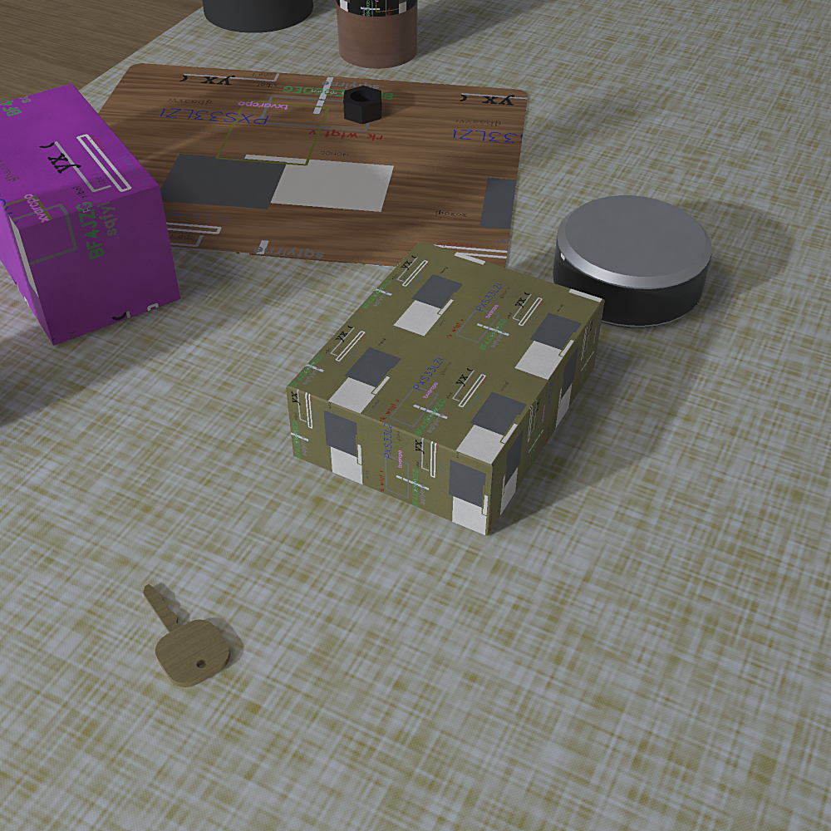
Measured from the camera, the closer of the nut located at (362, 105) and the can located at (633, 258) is the can.
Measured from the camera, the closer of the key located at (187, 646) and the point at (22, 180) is the key located at (187, 646).
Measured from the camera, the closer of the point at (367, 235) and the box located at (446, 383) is the box located at (446, 383).
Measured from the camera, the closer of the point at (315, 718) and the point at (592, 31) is the point at (315, 718).
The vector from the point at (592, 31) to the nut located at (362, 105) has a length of 225 mm.
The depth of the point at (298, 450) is 530 mm.
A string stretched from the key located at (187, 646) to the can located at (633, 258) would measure 309 mm.
